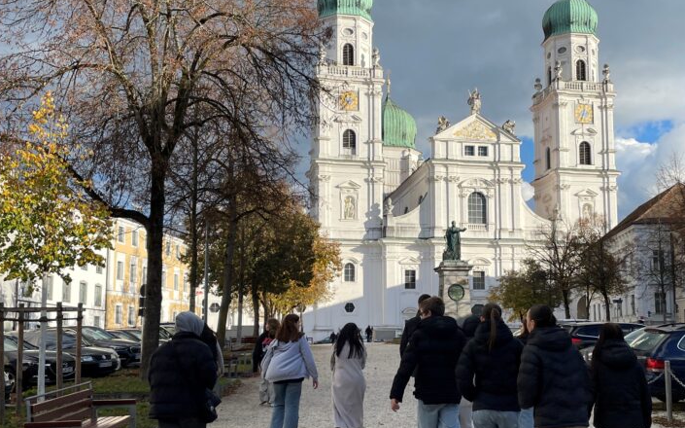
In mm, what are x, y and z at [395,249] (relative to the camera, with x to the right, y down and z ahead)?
(4860, 3227, 79333)

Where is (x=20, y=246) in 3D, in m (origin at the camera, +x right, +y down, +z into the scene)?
(-5.55, 0.57, 15.30)

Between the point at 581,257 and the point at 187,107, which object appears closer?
the point at 187,107

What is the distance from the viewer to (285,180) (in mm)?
20373

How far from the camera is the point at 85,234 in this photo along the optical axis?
15.6 meters

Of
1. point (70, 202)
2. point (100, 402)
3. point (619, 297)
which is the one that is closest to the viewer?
point (100, 402)

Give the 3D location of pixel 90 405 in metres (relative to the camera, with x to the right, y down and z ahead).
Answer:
(-2.96, 2.25, 10.38)

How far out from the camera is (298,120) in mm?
18694

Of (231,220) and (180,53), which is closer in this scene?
(180,53)

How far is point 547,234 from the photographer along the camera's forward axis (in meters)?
67.5

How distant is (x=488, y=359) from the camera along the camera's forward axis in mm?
6916

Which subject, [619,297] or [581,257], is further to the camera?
[619,297]

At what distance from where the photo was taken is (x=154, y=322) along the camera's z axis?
1758 cm

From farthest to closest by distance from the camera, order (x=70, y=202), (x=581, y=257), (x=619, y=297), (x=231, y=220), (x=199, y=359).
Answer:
(x=619, y=297) → (x=581, y=257) → (x=231, y=220) → (x=70, y=202) → (x=199, y=359)

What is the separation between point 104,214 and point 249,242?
21.5 metres

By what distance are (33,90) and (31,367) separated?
638 cm

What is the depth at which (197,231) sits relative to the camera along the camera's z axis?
3015cm

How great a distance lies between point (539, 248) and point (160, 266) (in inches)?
2403

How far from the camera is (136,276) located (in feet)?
219

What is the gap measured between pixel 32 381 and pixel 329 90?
9458mm

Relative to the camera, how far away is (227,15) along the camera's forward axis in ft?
56.9

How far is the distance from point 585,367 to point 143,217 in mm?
13009

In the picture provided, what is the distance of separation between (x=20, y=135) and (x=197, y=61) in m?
3.73
